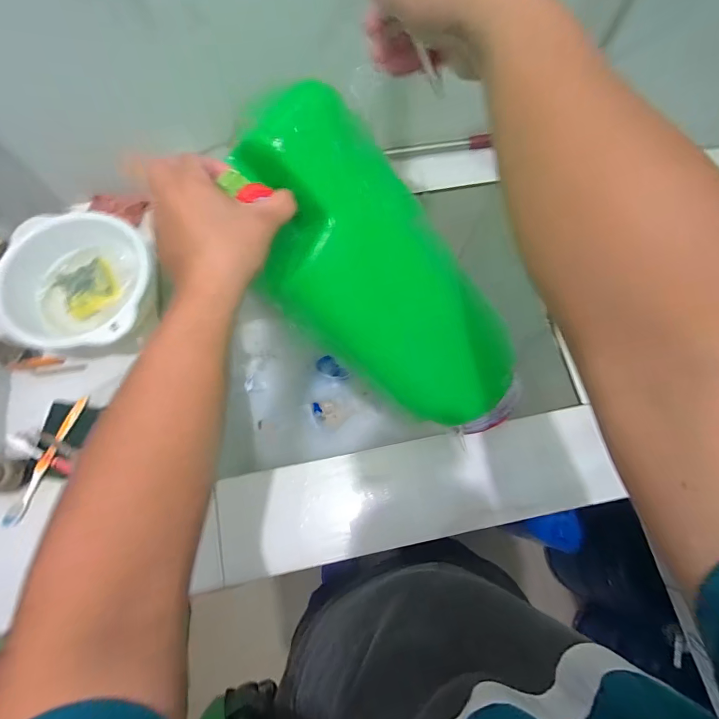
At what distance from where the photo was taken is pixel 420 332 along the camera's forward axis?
0.435 metres

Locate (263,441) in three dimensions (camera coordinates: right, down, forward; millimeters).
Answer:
(-224, 192, 909)

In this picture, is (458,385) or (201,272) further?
(458,385)

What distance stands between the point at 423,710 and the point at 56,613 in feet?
0.816

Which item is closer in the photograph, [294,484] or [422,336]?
[422,336]

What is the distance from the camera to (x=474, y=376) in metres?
0.465

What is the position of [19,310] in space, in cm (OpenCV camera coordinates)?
(-47.3, -6.8, 53.9)

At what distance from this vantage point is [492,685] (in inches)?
10.09

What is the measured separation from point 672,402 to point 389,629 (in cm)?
30.6

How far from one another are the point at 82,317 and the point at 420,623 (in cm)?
58.3

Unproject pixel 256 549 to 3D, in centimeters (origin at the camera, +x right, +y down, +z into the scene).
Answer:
(-13.2, 24.4, 49.4)

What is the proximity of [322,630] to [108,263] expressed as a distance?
0.572 meters

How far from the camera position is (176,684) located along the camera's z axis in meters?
0.218

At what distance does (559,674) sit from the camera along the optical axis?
24.1 cm

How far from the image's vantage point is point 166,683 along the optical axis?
0.213 meters

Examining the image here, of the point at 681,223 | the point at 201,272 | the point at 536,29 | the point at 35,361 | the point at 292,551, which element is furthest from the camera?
the point at 35,361

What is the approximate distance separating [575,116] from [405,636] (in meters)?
0.398

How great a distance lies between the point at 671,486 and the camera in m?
0.175

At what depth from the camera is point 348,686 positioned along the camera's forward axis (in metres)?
0.311

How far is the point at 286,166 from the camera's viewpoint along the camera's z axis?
0.351m

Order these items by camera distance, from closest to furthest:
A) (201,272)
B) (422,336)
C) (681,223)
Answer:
1. (681,223)
2. (201,272)
3. (422,336)

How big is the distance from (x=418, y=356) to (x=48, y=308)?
0.531 m

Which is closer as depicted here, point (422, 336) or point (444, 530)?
point (422, 336)
